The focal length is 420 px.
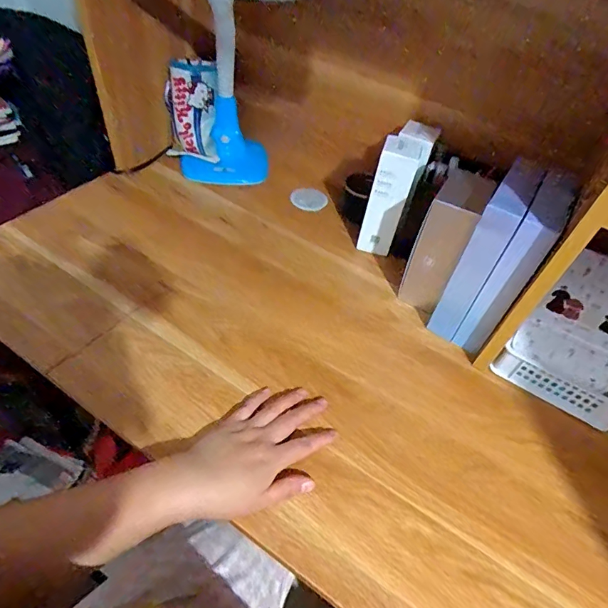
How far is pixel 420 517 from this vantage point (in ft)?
1.360

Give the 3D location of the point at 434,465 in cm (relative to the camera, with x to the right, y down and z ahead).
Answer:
(14.2, 17.6, 45.8)

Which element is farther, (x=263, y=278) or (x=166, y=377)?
(x=263, y=278)

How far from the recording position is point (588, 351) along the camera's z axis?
48.8 centimetres

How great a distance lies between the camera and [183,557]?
52.8 centimetres

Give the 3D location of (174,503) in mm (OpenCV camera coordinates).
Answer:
(-112, 172, 363)

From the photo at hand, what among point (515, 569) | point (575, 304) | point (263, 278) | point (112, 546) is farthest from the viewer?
point (263, 278)

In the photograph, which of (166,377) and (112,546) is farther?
(166,377)

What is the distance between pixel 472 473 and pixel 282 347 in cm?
25.9

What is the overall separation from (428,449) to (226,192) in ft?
1.737

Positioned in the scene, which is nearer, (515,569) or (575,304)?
(515,569)

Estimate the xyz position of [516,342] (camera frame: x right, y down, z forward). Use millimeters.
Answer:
(253, 45, 502)

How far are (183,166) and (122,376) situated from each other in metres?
0.393

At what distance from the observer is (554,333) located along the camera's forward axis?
1.638 feet

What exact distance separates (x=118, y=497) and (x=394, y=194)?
0.478 m

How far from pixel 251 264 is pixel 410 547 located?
1.339 feet

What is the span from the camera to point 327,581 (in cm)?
36.9

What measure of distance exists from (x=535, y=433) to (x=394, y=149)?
38.3 centimetres

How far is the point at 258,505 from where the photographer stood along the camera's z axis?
38.6 cm

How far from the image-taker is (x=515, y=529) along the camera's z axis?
41.7 centimetres

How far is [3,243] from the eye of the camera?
0.623 metres

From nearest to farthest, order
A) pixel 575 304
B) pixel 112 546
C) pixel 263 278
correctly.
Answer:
pixel 112 546 → pixel 575 304 → pixel 263 278

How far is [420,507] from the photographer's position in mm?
422
